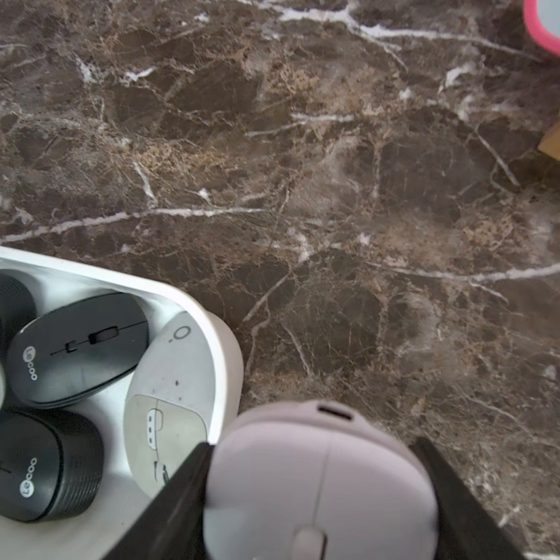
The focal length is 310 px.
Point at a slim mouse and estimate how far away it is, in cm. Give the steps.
Location: (318, 488)
Edges: (206, 480), (430, 480)
Size in pixels = 430 - 206 = 224 px
Physical size ≈ 5.2 cm
Depth = focal length * physical size / size in pixels = 310 * 5.2 / 224 = 7.2 cm
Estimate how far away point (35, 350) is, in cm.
20.0
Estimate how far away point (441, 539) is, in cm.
7.4
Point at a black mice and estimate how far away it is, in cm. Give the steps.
Location: (78, 346)
Edges: (58, 309), (96, 391)
Size in pixels = sqrt((96 - 58)^2 + (391 - 309)^2) = 90 px
Physical size ≈ 5.6 cm
Depth = focal length * physical size / size in pixels = 310 * 5.6 / 90 = 19.3 cm
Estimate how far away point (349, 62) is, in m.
0.240
